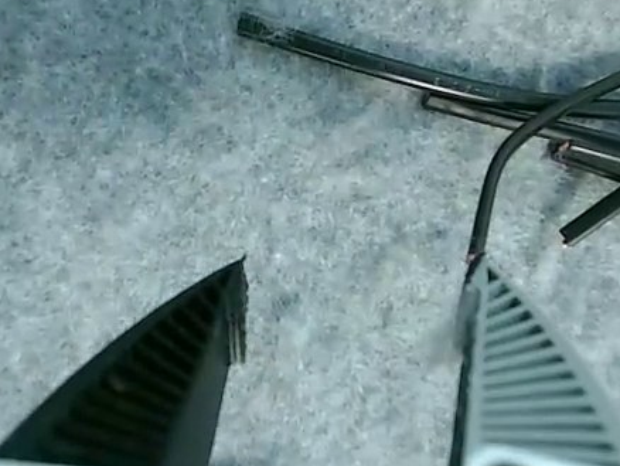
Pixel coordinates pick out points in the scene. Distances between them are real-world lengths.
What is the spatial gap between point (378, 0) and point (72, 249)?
5.86 inches

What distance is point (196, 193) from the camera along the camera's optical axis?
9.56 inches

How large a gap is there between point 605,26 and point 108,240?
200 millimetres

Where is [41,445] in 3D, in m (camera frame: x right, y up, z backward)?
(-0.036, -0.029, -0.087)

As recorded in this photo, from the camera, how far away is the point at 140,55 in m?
0.23

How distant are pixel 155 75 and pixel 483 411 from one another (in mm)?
183

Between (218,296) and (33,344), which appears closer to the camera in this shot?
(218,296)

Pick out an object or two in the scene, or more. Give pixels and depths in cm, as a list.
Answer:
- grey carpet [43,139]: 23.6 cm

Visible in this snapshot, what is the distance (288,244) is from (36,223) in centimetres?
9.7

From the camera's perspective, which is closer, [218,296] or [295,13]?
[218,296]

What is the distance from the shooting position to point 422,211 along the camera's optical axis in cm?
25.0

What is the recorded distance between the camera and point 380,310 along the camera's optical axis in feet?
0.84

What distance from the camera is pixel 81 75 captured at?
23.2 cm

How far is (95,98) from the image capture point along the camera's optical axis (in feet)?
0.77

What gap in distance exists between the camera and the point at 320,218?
24.8 cm

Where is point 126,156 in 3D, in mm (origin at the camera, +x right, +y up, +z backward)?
(-69, 29, -238)

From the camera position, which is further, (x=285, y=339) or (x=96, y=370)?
(x=285, y=339)

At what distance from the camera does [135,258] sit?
9.68 inches
